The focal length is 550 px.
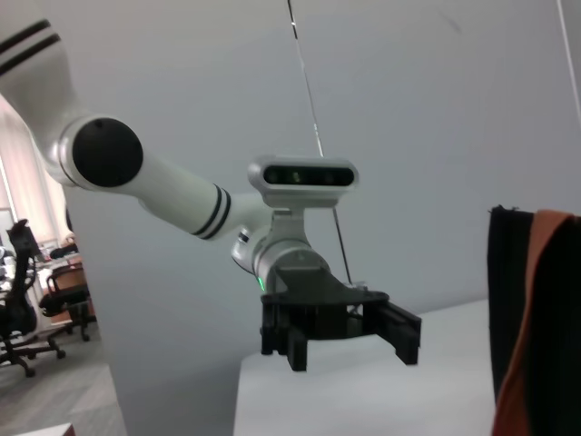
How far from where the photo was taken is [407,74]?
840mm

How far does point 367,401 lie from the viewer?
607mm

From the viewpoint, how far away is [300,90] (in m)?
0.836

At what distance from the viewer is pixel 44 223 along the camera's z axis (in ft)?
14.988

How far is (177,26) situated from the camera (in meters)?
0.824

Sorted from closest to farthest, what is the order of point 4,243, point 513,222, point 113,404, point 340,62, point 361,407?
point 513,222 < point 361,407 < point 340,62 < point 113,404 < point 4,243

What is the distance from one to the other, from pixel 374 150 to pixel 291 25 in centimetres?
22.4

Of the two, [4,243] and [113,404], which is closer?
[113,404]

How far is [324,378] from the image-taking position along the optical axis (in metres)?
0.697

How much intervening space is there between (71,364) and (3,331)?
0.461m

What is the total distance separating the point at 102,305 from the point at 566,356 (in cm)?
71.0

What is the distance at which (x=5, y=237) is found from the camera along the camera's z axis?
4203 millimetres

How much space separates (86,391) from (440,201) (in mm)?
2467

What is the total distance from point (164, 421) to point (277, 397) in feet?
0.948

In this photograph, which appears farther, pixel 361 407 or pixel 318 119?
pixel 318 119

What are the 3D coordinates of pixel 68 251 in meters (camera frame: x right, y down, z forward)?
(-1.813, 0.252, 4.403)

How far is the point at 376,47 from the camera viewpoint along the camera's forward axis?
0.836m

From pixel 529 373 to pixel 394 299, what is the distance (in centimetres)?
54.1

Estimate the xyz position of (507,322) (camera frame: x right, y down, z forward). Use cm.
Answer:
(13.8, 6.8, 36.4)

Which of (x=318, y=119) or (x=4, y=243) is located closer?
(x=318, y=119)

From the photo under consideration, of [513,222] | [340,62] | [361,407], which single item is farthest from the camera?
[340,62]

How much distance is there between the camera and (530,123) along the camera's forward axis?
84.9cm

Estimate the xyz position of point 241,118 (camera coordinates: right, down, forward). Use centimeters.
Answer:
(-8.3, -15.4, 83.7)
